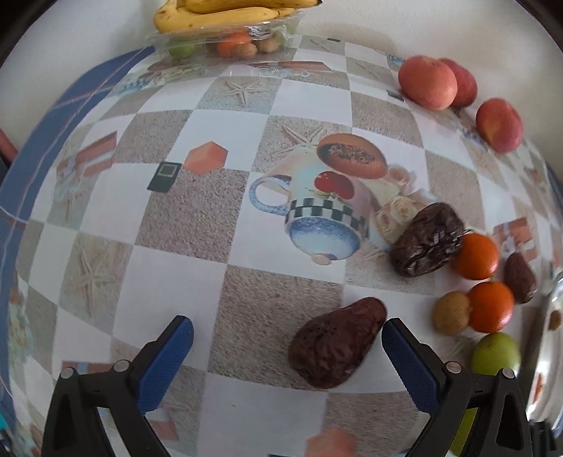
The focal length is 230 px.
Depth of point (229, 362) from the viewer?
10.3 cm

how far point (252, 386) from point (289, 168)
13.6 cm

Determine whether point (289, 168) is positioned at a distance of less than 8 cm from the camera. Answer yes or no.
No

